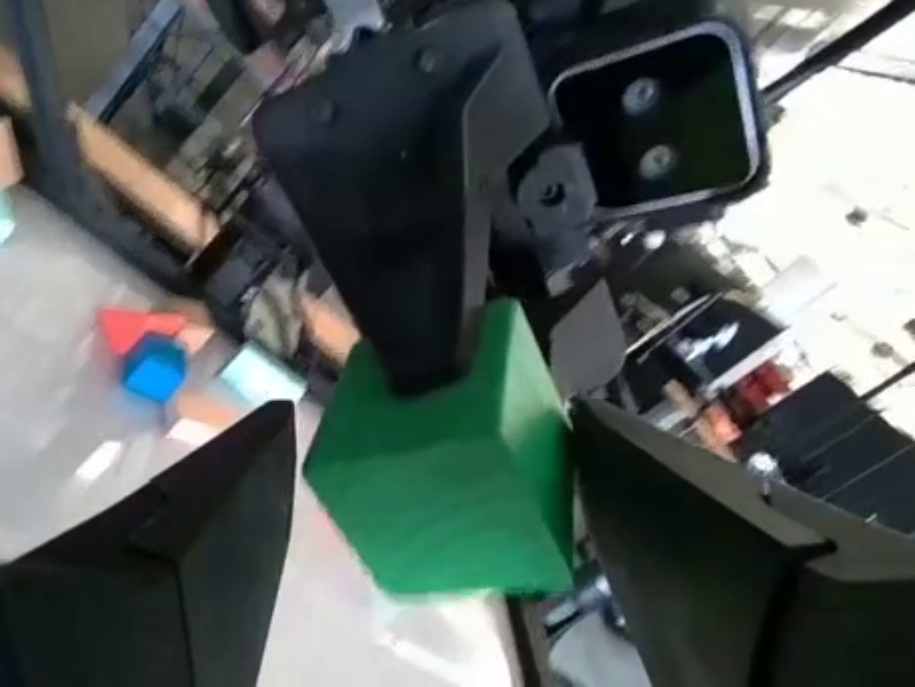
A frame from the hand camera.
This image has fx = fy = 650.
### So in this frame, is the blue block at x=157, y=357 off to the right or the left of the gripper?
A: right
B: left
B

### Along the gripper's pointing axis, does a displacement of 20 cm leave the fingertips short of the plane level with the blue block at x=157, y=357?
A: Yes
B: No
A

